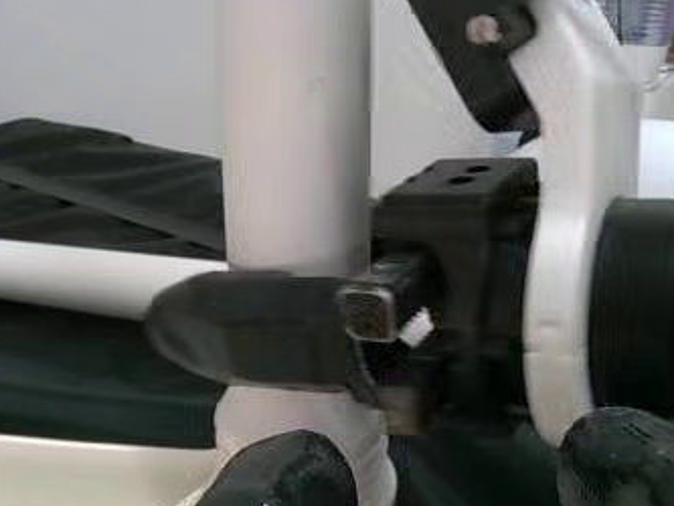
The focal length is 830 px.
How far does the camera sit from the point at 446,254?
16.6 centimetres

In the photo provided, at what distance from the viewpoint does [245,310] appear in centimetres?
17.6

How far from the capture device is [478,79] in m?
0.163

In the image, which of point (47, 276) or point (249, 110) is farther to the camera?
point (47, 276)

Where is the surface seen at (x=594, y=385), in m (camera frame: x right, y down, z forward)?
(0.050, 0.026, 0.153)

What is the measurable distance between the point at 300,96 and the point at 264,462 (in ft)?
0.366

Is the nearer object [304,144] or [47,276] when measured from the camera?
[304,144]

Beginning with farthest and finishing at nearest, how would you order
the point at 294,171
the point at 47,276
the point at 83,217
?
the point at 83,217
the point at 47,276
the point at 294,171

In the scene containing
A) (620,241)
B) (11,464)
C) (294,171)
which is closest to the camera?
(620,241)

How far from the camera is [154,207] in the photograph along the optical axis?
18.32 inches

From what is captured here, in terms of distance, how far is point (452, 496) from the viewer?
0.249 metres

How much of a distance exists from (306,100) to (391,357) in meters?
0.059

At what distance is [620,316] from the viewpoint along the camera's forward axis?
0.149m

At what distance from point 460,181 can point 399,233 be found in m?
0.018

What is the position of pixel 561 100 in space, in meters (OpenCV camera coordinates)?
(0.042, -0.028, 0.155)

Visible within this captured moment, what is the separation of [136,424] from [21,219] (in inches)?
8.17

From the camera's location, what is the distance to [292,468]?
82 mm

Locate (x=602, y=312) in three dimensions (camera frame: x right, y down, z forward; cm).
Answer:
(5.0, 1.1, 15.0)

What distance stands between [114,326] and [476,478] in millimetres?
160

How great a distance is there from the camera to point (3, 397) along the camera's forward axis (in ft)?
0.936

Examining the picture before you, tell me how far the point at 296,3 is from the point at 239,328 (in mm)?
70

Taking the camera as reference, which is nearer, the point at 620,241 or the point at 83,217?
the point at 620,241

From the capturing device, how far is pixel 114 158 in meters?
0.538
